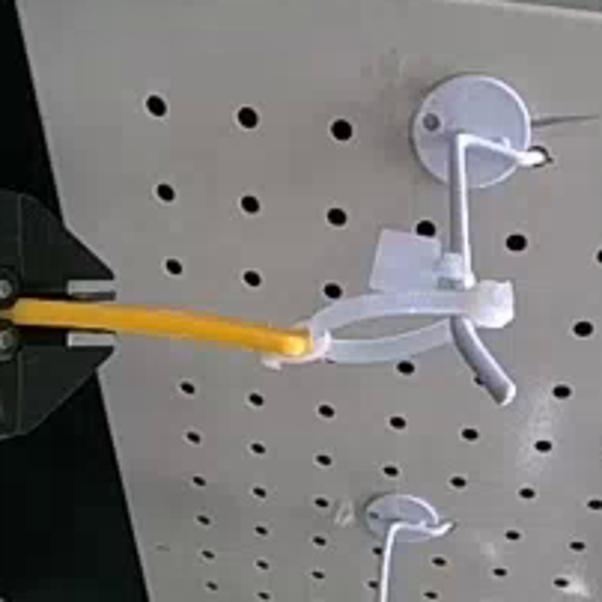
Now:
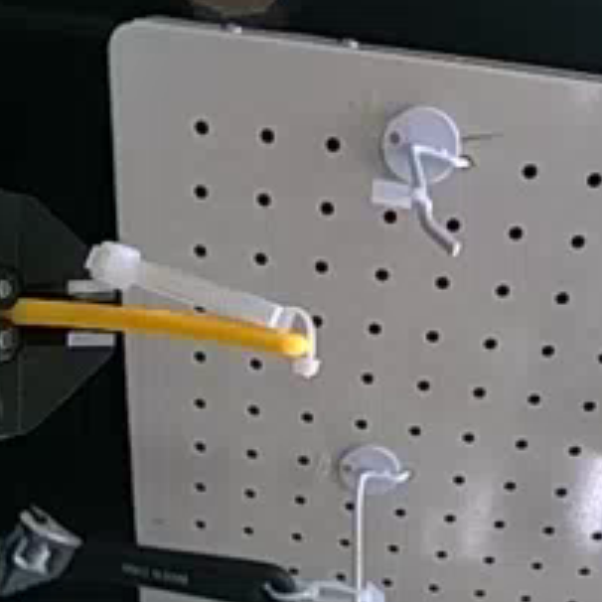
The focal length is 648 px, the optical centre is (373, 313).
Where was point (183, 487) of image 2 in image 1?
[184, 518]
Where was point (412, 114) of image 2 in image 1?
[459, 87]
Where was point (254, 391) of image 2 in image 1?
[257, 429]
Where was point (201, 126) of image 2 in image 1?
[155, 105]
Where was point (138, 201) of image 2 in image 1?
[86, 203]
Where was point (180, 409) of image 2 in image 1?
[172, 443]
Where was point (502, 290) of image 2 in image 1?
[582, 328]
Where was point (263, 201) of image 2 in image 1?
[250, 206]
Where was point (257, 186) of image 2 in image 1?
[241, 186]
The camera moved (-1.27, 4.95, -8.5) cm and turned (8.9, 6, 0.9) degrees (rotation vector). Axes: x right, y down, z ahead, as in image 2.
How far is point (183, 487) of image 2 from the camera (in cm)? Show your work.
Match in image 1: (184, 518)
Lens distortion: small
Corrected for the turn = (184, 518) rotated by (-8.9, -6, -0.9) degrees = (96, 650)
Parallax in y = 650 - 487 = 163 px
Pixels from centre = 650 - 313 = 337 px
Depth = (focal length * move down - pixels from centre * move ahead) / parallax = (648 * 4.95 - 337 * (-8.5)) / 163 = (3207.6 - (-2864.5)) / 163 = 6072.1 / 163 = 37.3 cm
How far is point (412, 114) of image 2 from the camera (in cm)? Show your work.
Match in image 1: (459, 87)
Lens distortion: small
Corrected for the turn = (459, 87) rotated by (-8.9, -6, -0.9) degrees = (386, 196)
Parallax in y = 196 - 114 = 82 px
Pixels from centre = 196 - 313 = -117 px
Depth = (focal length * move down - pixels from centre * move ahead) / parallax = (648 * 4.95 - (-117) * (-8.5)) / 82 = (3207.6 - 994.5) / 82 = 2213.1 / 82 = 27.0 cm
